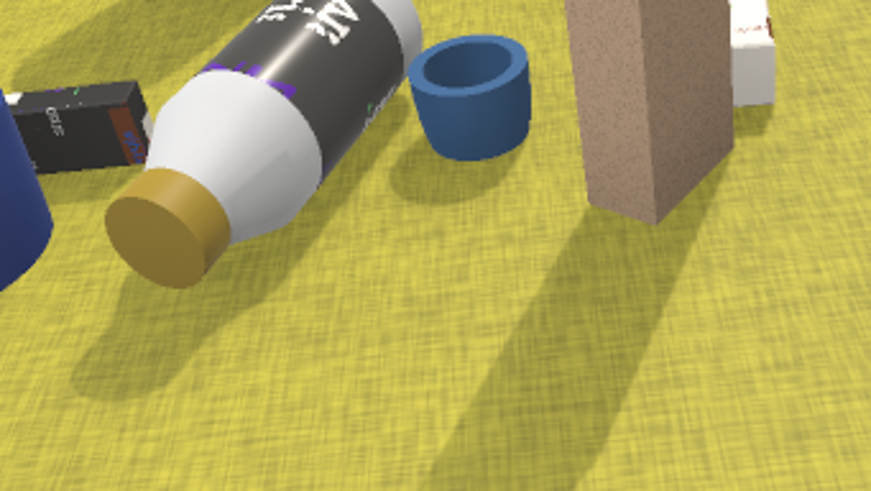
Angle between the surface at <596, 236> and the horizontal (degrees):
0 deg
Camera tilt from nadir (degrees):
53 deg
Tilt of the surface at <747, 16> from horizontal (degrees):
0 deg
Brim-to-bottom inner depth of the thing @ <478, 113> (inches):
0.7 inches
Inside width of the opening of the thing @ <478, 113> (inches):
1.1 inches
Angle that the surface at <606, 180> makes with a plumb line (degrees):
0 deg
